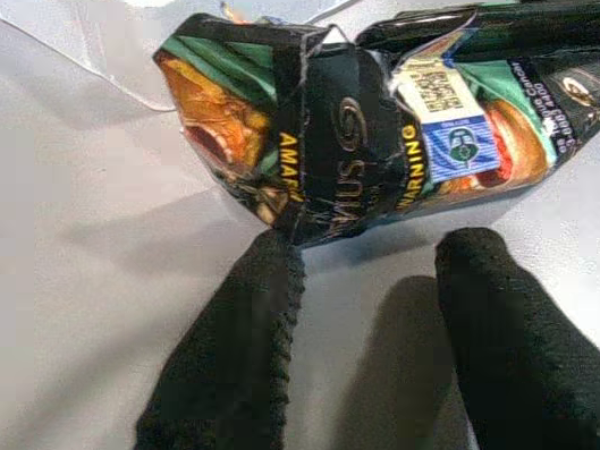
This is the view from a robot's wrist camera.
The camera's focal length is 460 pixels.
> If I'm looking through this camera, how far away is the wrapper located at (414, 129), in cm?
9.0 cm
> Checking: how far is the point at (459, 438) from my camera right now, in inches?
3.3 in
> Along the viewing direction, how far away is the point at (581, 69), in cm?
10.7 cm
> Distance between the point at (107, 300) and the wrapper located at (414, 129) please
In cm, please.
7.1 cm
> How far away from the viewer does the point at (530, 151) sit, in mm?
102 mm
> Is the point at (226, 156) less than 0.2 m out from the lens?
yes
